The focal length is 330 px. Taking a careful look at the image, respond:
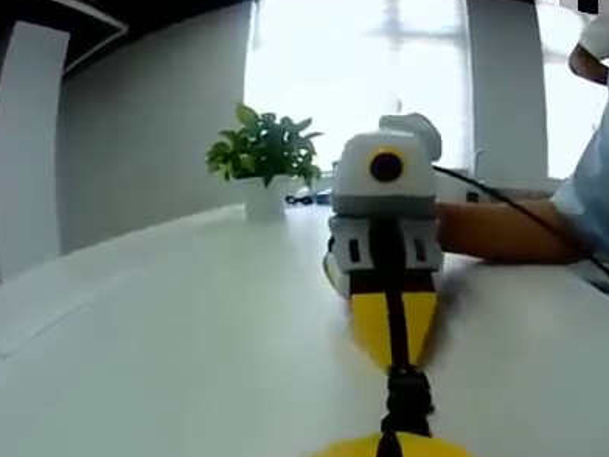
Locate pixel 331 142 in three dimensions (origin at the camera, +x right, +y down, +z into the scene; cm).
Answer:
(19.1, -67.8, 253.3)

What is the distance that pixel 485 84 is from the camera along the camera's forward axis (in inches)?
83.67

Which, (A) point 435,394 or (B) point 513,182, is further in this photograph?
(B) point 513,182

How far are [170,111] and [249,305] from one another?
2.848 metres

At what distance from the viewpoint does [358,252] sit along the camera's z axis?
9.01 inches

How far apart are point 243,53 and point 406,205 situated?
277.2cm

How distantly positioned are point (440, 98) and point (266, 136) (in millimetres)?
1899

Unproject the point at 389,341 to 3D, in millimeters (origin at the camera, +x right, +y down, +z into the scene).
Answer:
(46, 62, 170)

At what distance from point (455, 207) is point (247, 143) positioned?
778mm

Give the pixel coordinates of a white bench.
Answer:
(103, 404)

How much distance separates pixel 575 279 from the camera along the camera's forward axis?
10.65 inches

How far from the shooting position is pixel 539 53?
196.5 cm

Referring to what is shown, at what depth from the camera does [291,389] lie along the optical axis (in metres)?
0.164

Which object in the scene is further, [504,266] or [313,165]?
[313,165]

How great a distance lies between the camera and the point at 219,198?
2.648 m

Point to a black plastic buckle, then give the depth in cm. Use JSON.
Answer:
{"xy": [407, 397], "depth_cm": 12.6}

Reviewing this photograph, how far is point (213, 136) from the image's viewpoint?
259.9 cm

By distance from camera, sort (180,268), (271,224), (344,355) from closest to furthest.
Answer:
(344,355) → (180,268) → (271,224)

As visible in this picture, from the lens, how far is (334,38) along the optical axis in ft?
7.942
